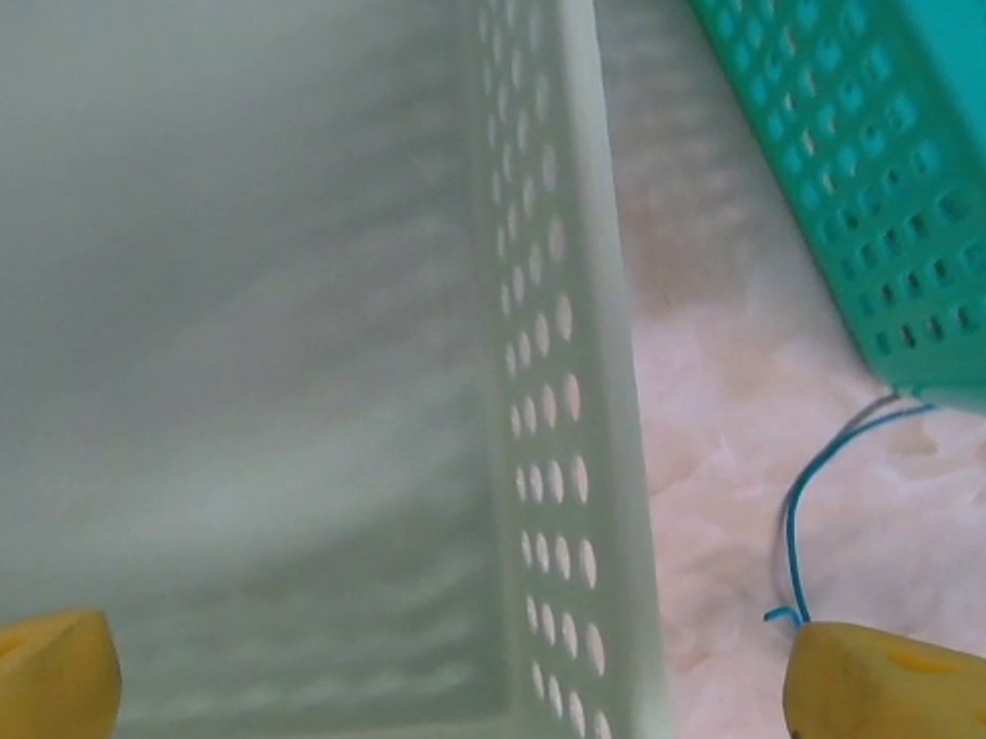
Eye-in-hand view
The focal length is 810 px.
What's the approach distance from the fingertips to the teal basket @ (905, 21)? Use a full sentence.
Counting only the direction the gripper points, the teal basket @ (905, 21) is ahead of the jaw tips by 2.6 inches.

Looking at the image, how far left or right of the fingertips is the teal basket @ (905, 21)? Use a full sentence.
Measured left/right from the fingertips, the teal basket @ (905, 21) sits 2.8 inches to the right.

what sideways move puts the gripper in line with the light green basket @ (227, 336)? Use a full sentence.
The lateral shift required before the jaws line up with the light green basket @ (227, 336) is 2.3 inches to the left.

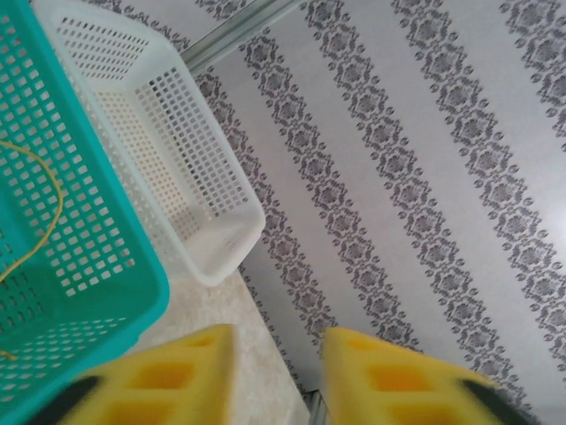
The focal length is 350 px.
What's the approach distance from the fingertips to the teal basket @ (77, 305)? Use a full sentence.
Counting only the direction the gripper points, the teal basket is ahead of the jaw tips by 7.3 inches.

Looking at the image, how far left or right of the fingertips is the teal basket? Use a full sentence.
Measured left/right from the fingertips, the teal basket sits 7.5 inches to the left.

